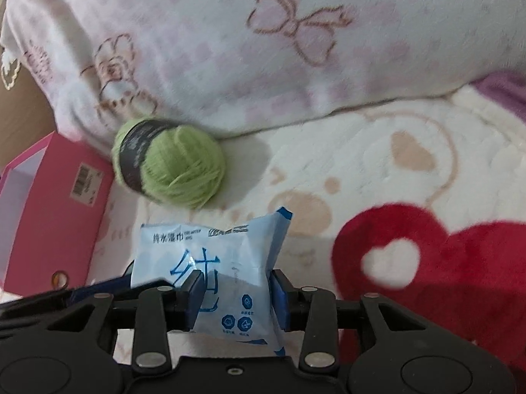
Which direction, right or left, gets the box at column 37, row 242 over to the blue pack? right
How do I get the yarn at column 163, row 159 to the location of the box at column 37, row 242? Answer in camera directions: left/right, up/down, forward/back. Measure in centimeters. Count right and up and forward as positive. -17.3, -7.5, +6.0
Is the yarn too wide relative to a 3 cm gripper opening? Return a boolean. true
